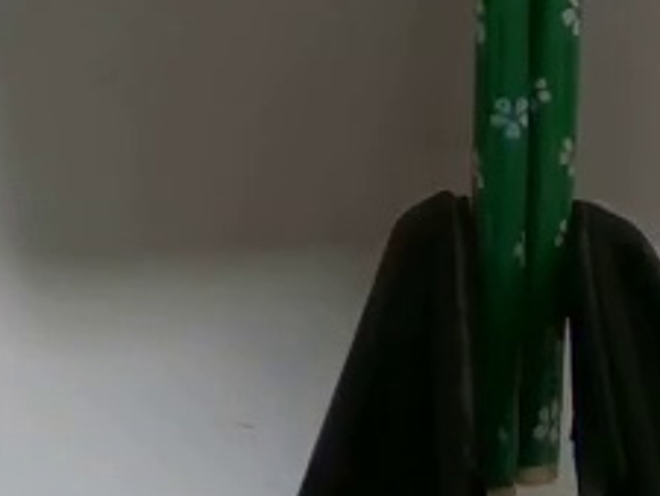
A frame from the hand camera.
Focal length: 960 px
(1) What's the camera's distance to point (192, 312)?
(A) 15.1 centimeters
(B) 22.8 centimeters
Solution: (A) 15.1 centimeters
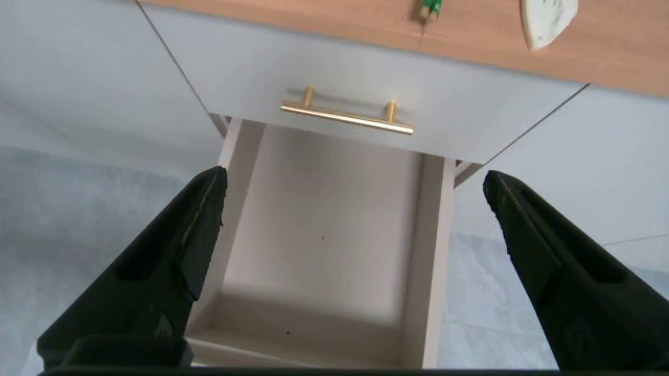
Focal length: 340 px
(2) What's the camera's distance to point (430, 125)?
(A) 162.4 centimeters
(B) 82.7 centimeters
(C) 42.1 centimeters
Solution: (C) 42.1 centimeters
